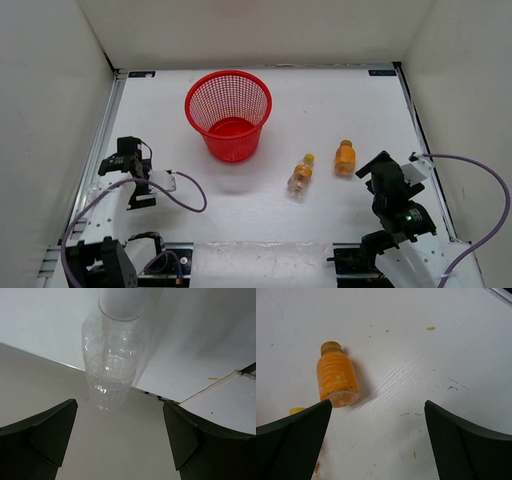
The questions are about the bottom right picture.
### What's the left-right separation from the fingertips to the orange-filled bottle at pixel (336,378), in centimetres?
6.6 cm left.

